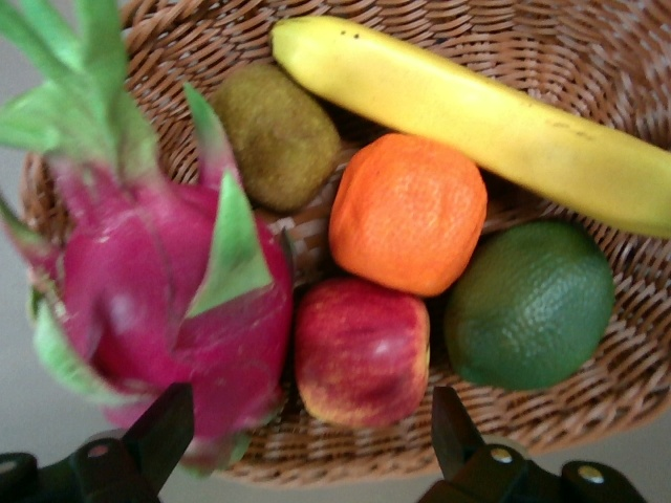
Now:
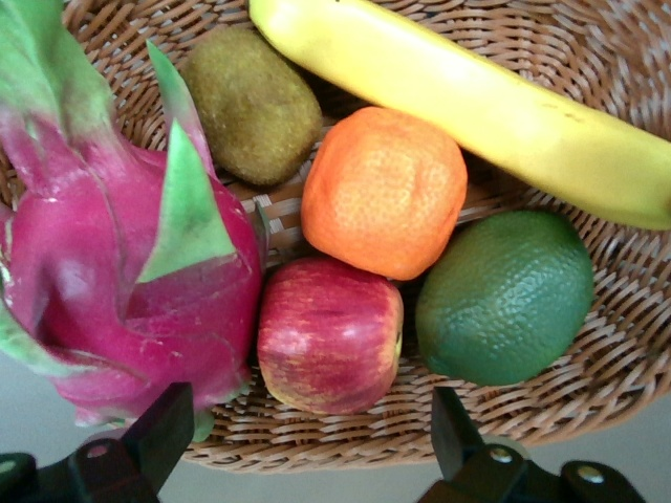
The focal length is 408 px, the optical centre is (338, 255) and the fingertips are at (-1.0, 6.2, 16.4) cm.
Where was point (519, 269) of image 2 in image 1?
[545, 279]
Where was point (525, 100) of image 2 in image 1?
[538, 121]
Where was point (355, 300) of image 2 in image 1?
[386, 317]
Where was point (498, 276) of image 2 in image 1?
[525, 286]
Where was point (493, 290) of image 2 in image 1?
[521, 300]
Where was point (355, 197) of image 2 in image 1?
[386, 221]
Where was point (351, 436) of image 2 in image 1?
[386, 447]
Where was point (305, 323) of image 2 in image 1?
[340, 342]
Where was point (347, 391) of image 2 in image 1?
[384, 404]
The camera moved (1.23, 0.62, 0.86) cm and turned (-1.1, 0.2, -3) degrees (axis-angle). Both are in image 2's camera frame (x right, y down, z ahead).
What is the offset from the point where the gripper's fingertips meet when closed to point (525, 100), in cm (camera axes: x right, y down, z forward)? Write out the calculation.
In image 1: (538, 121)
Lens distortion: small
Without the rotation = (538, 121) rotated by (1.1, -0.2, 3) degrees = (544, 123)
Shift in y = 123 - 100 = 23 px
Pixels from centre = 123 - 255 = -132 px
Depth = (focal length * move down - pixels from centre * move ahead) / shift = (408 * 0.62 - (-132) * 0.86) / 23 = (252.96 - (-113.52)) / 23 = 366.48 / 23 = 15.9 cm
Right of the camera = (x - centre x) * depth / focal length = (525 - 338) * 15.9 / 408 = 7.3 cm
Down from the camera = (y - centre y) * depth / focal length = (100 - 255) * 15.9 / 408 = -6.0 cm
Offset = (right, down, depth) - fingertips = (7.3, -6.0, 15.9) - (-1.0, 6.2, 16.4) = (8.3, -12.2, -0.5) cm
Would closing now pinch that exact spot? no
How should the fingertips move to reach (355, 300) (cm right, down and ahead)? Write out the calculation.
In image 1: (386, 317)
Lens distortion: small
Without the rotation = (386, 317) rotated by (1.1, -0.2, 3) degrees = (381, 311)
Shift in x = 381 - 355 = 26 px
Pixels from centre = 381 - 338 = 43 px
Depth = (focal length * move right - pixels from centre * move ahead) / shift = (408 * 1.23 - 43 * 0.86) / 26 = (501.84 - 36.98) / 26 = 464.86 / 26 = 17.9 cm
Right of the camera = (x - centre x) * depth / focal length = (355 - 338) * 17.9 / 408 = 0.7 cm
Down from the camera = (y - centre y) * depth / focal length = (300 - 255) * 17.9 / 408 = 2.0 cm
Offset = (right, down, depth) - fingertips = (0.7, 2.0, 17.9) - (-1.0, 6.2, 16.4) = (1.7, -4.2, 1.5) cm
Would closing now pinch that exact spot? no
